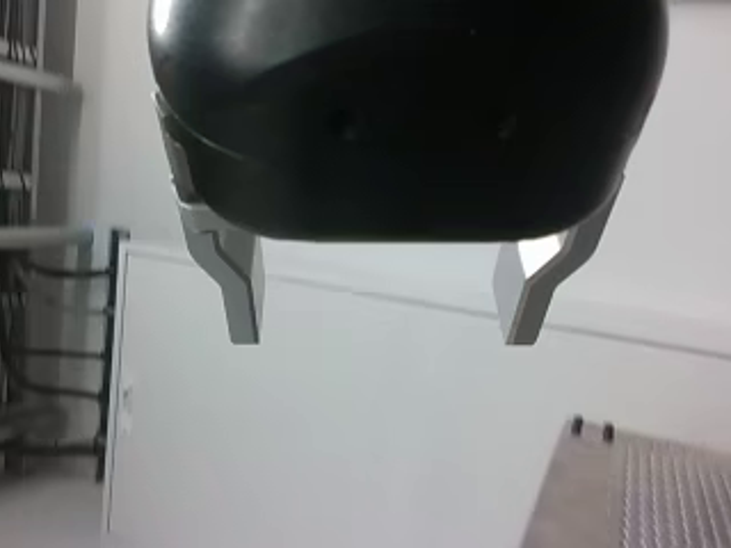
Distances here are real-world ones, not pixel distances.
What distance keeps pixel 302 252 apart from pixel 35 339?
85.3 cm

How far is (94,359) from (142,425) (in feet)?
1.28

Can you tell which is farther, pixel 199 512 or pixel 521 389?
pixel 199 512

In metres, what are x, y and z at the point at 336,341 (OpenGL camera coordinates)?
(-0.055, -0.131, -1.339)

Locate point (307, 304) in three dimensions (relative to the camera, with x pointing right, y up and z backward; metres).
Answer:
(-0.115, -0.061, -1.357)

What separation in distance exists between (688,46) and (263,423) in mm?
1094

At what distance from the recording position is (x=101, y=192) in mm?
1846

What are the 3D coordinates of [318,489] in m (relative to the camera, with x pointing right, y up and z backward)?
(-0.094, -0.434, -1.381)

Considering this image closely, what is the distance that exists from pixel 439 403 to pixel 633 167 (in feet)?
1.96

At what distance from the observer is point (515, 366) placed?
1217 mm

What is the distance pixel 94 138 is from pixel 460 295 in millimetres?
1129

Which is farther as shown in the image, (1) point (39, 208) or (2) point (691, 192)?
(1) point (39, 208)

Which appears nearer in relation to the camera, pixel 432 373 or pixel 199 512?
pixel 432 373

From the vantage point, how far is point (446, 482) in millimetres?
1280

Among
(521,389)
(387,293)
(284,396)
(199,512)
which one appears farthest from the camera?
(199,512)

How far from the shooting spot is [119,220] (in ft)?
6.01

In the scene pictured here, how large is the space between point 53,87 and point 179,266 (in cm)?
68.8

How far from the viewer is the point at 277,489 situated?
55.80 inches

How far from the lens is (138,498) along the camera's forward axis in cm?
155.1

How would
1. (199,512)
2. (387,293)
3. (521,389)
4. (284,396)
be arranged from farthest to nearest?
(199,512) > (284,396) > (387,293) > (521,389)

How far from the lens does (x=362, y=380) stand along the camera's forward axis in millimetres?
1327

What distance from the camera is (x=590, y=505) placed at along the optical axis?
52.8 cm

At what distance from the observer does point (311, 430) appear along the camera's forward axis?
137.6 cm
